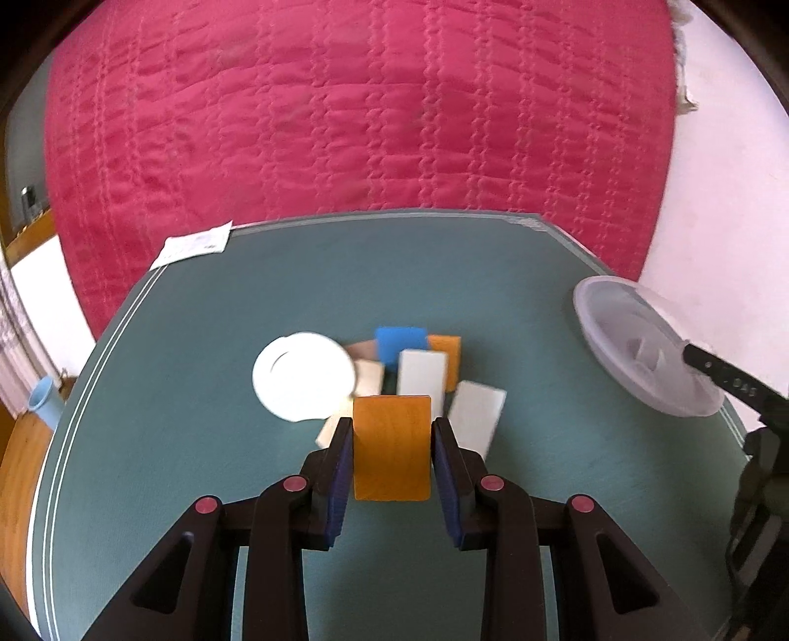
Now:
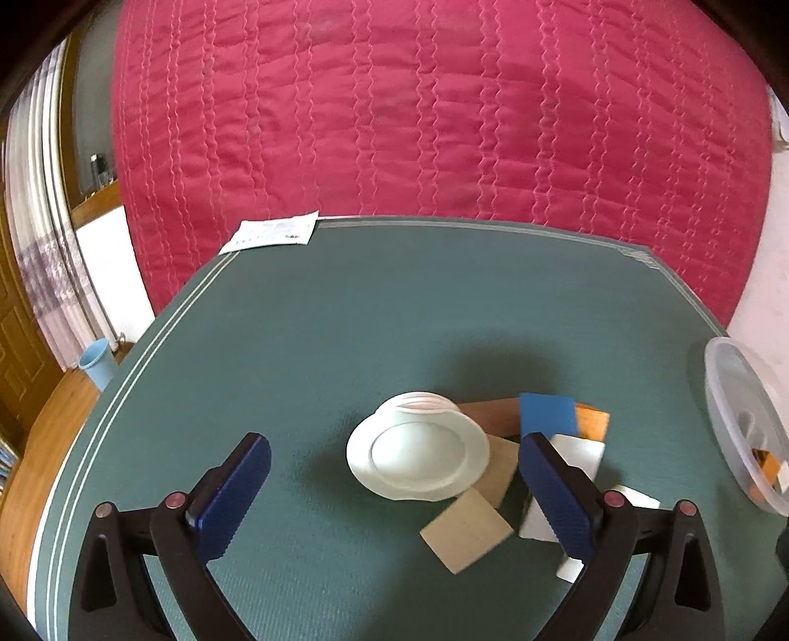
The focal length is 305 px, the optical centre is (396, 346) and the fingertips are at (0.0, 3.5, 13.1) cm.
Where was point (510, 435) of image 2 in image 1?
[376, 362]
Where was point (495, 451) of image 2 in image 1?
[358, 371]
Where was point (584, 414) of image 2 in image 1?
[436, 339]
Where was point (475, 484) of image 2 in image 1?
[348, 397]
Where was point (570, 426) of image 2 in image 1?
[420, 347]
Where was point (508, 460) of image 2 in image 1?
[371, 377]
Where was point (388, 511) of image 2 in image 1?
[292, 430]
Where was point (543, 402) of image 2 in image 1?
[394, 331]
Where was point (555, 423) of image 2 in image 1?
[405, 345]
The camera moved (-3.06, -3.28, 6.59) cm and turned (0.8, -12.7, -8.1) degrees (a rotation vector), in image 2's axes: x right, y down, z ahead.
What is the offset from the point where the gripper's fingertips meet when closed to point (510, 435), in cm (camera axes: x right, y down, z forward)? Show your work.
Match in image 1: (376, 362)
Lens distortion: too large to triangulate
Depth by eye ≈ 15.8 cm
Right of the camera ≈ 6.4 cm
Down from the camera ≈ 5.0 cm
Offset = (right, down, depth) - fingertips = (6.4, 5.0, 15.8) - (0.0, 3.5, 13.1) = (6.4, 1.5, 2.7) cm
If I closed now, would that point be between the fingertips? no
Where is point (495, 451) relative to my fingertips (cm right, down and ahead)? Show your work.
Match in image 1: (358, 371)
Lens distortion: too large to triangulate
Depth by eye ≈ 14.1 cm
Right of the camera ≈ 5.0 cm
Down from the camera ≈ 5.3 cm
Offset = (right, down, depth) - fingertips = (5.0, 5.3, 14.1) - (0.0, 3.5, 13.1) = (5.0, 1.8, 1.0) cm
If I closed now, would that point be between the fingertips? no
